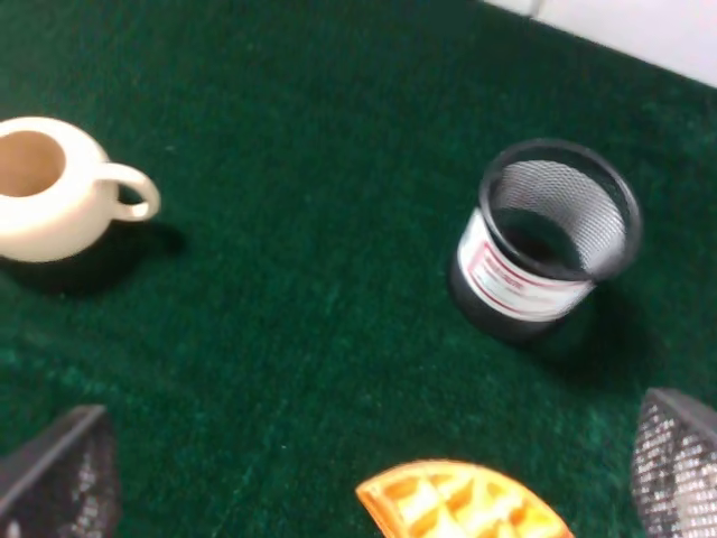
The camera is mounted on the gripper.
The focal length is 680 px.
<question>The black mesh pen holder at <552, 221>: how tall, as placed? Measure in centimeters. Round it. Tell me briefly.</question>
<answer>Its top is 9 cm up.</answer>
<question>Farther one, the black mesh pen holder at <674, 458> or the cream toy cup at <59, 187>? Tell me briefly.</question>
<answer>The cream toy cup is more distant.</answer>
